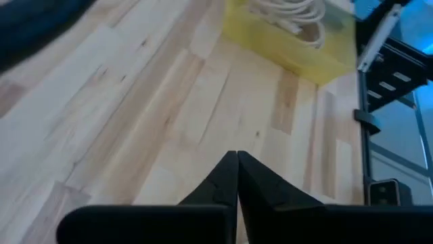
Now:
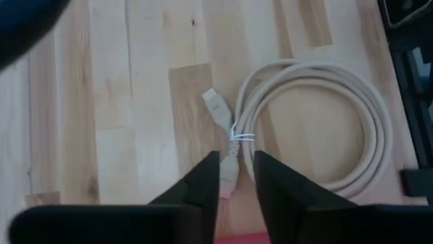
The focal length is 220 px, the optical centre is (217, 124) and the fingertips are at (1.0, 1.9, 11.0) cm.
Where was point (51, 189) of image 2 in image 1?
[84, 189]
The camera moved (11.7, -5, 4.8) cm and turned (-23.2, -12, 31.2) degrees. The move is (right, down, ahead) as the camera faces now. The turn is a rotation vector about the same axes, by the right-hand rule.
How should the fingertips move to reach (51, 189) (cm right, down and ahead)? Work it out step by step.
Same point in image 1: (84, 189)
Lens distortion: small
Without the rotation = (84, 189) rotated by (23.2, 12, -31.2) degrees = (168, 139)
Parallax in x = 168 - 51 = 117 px
Pixels from centre = 168 - 217 = -49 px
Depth = (focal length * move right - pixels from centre * move ahead) / parallax = (220 * 11.7 - (-49) * 4.8) / 117 = (2574 - (-235.2)) / 117 = 2809.2 / 117 = 24.0 cm
Right of the camera ~ -18.5 cm
Down from the camera ~ 7.2 cm
From the fingertips = (right, down, depth) - fingertips = (-18.5, 7.2, 24.0) - (1.0, 1.9, 11.0) = (-19.5, 5.3, 13.0) cm
If I closed now, would that point be between the fingertips? no
